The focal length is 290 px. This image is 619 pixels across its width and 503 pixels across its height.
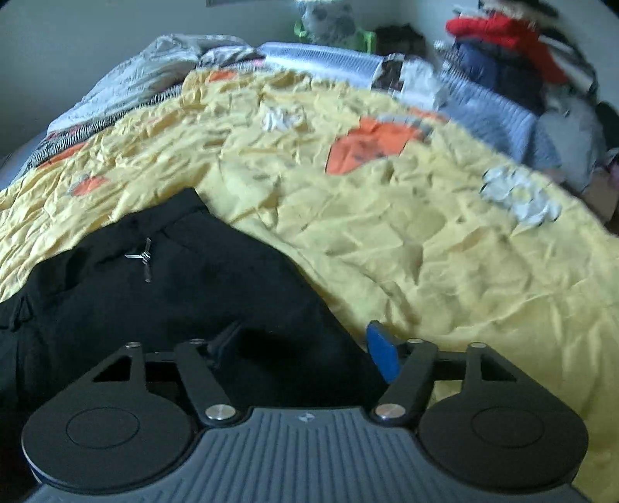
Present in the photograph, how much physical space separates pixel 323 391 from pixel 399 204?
0.188 meters

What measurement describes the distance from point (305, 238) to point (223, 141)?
22.1 cm

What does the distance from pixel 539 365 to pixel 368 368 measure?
0.126 meters

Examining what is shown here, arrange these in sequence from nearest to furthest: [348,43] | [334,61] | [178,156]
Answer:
[178,156], [334,61], [348,43]

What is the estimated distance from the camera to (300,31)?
1570 mm

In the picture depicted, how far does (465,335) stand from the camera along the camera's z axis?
0.529ft

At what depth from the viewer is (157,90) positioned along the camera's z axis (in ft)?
2.372

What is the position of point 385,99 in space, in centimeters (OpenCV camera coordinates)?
(14.2, -29.6, 46.0)

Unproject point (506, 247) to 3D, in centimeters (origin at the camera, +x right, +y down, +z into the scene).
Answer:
(17.5, -1.1, 21.2)

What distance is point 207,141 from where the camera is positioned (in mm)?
358

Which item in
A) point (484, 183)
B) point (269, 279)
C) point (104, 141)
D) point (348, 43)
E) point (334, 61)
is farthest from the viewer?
point (348, 43)

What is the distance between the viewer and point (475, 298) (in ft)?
0.596

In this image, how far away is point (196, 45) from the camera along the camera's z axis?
0.861m

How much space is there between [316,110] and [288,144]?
13.3 centimetres

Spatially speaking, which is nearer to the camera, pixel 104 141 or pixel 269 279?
pixel 269 279

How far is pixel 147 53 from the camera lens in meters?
0.768

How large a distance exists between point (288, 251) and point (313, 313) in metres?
0.071

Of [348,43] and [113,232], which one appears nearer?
[113,232]

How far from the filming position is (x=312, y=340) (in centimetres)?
14.8

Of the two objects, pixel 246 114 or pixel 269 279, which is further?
pixel 246 114

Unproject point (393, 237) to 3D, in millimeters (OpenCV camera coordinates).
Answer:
(68, -19, 227)

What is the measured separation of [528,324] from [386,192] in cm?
17.6

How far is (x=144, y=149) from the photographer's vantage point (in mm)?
386
